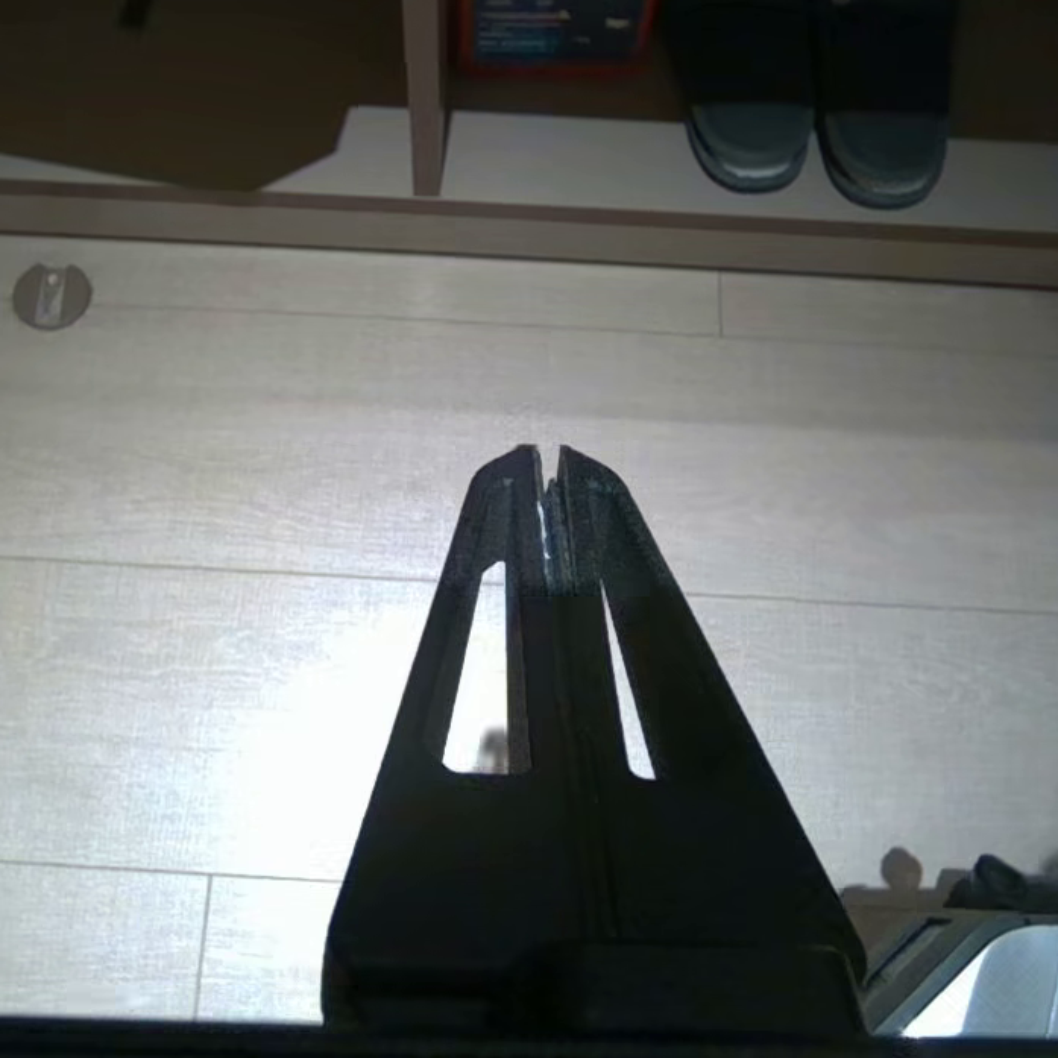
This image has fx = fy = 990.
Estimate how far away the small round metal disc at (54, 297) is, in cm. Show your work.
Physical span ≈ 5.8 cm
Opposite edges: (14, 297), (91, 297)
Apparent span = 91 - 14 = 77 px
Depth = focal length * physical span / apparent span = 990 * 5.8 / 77 = 74.6 cm
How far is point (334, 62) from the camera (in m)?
0.71
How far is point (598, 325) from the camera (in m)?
0.74
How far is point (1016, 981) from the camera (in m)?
0.39
